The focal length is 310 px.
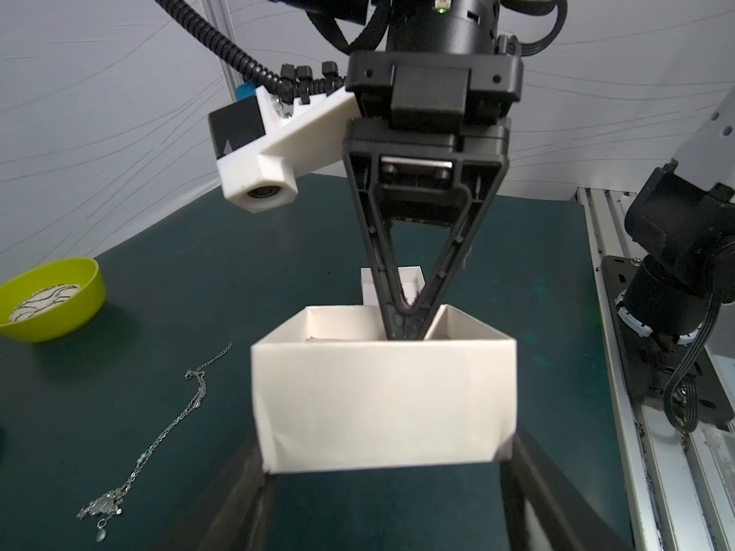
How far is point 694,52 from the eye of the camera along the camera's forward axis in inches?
15.59

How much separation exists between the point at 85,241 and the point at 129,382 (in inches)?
13.07

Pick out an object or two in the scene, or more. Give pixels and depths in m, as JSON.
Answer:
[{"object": "open white jewelry box", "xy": [382, 401], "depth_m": 0.076}]

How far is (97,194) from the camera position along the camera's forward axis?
53.2cm

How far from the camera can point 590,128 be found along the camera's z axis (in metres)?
0.489

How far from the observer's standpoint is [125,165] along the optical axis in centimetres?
56.0

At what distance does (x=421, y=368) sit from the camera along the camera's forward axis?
0.076 metres

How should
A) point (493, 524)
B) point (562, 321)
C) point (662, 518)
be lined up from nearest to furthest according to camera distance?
point (493, 524) < point (662, 518) < point (562, 321)

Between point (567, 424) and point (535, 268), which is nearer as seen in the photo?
point (567, 424)

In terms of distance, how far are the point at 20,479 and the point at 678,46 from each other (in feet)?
2.826

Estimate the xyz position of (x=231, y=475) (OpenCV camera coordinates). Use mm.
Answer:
(-29, 40, 70)

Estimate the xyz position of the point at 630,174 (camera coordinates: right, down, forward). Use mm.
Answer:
(456, -164, 506)

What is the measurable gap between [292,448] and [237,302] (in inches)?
14.35

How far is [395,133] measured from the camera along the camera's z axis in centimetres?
12.5

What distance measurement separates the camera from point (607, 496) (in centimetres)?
21.7

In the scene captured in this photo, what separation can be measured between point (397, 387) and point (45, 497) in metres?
0.349

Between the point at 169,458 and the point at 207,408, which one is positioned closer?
the point at 169,458

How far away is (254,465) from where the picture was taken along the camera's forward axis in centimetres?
7.4
